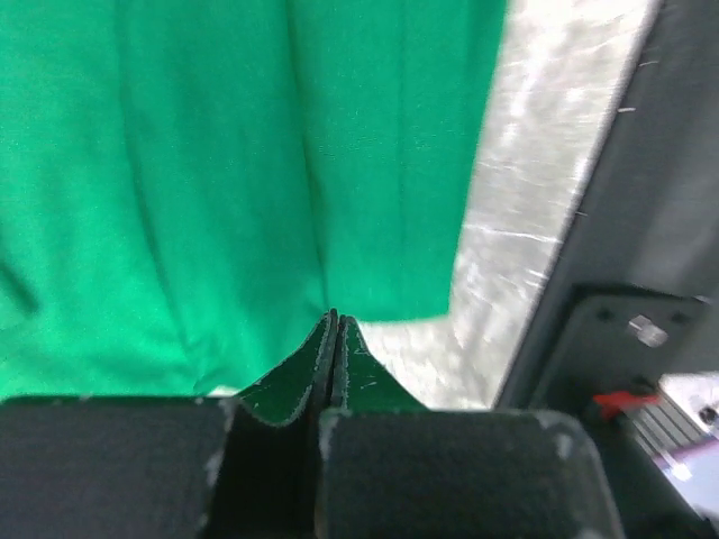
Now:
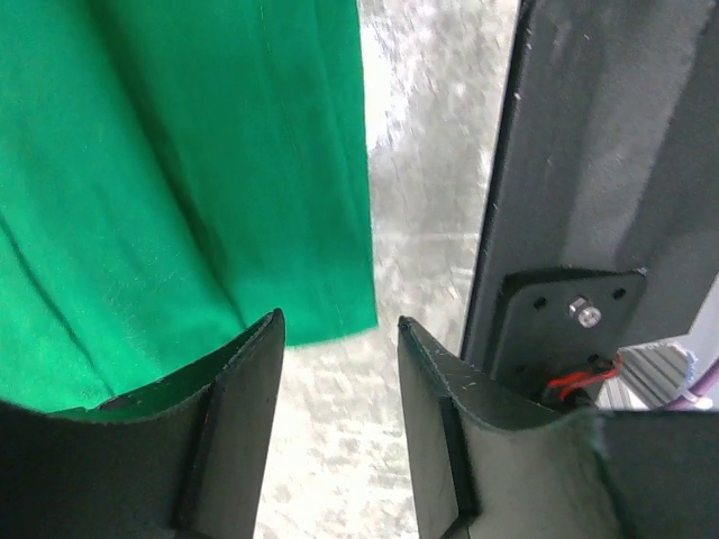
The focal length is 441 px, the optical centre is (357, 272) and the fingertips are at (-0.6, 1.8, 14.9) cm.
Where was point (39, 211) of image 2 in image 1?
[178, 142]
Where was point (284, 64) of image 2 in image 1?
[430, 45]
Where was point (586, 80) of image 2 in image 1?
[690, 104]
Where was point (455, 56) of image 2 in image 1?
[575, 64]
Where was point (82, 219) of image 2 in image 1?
[214, 153]
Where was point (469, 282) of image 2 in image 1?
[537, 285]
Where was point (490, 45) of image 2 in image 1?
[609, 58]
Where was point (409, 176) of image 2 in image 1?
[508, 172]
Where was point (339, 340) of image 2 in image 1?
[408, 323]
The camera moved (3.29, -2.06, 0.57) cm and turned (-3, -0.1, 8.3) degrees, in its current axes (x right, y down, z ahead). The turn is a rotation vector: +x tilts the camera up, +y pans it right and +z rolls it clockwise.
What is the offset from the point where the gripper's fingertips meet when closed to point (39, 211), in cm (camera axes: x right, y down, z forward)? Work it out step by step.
Match in image 1: (178, 142)
Lens distortion: small
With the camera's turn undone = (178, 142) rotated by (3, 0.1, -8.3) degrees = (157, 144)
Parallax in x = 157 - 39 = 118 px
Pixels from centre = 157 - 357 = -200 px
Depth = (focal length · move right - pixels from centre · move ahead) / parallax = (441 · 3.29 - (-200) · 0.57) / 118 = (1450.89 - (-114)) / 118 = 1564.89 / 118 = 13.3 cm
Right of the camera ≈ -9.8 cm
Down from the camera ≈ -1.8 cm
From the fingertips = (right, down, depth) - fingertips = (-9.8, -1.8, 13.3) - (-0.6, 1.8, 14.9) = (-9.2, -3.6, -1.6) cm
Between the fingers? no
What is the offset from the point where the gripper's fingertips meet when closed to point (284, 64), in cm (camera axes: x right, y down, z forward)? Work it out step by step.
Match in image 1: (430, 45)
Lens distortion: small
With the camera's turn undone = (430, 45) rotated by (3, 0.1, -8.3) degrees = (397, 6)
Parallax in x = 397 - 284 = 113 px
Pixels from centre = 397 - 357 = 40 px
Depth = (focal length · move right - pixels from centre · move ahead) / parallax = (441 · 3.29 - 40 · 0.57) / 113 = (1450.89 - 22.8) / 113 = 1428.09 / 113 = 12.6 cm
Right of the camera = (x - centre x) · depth / focal length = (284 - 357) · 12.6 / 441 = -2.1 cm
Down from the camera = (y - centre y) · depth / focal length = (64 - 272) · 12.6 / 441 = -5.9 cm
From the fingertips = (right, down, depth) - fingertips = (-2.1, -5.9, 12.6) - (-0.6, 1.8, 14.9) = (-1.5, -7.7, -2.3) cm
Between the fingers? no
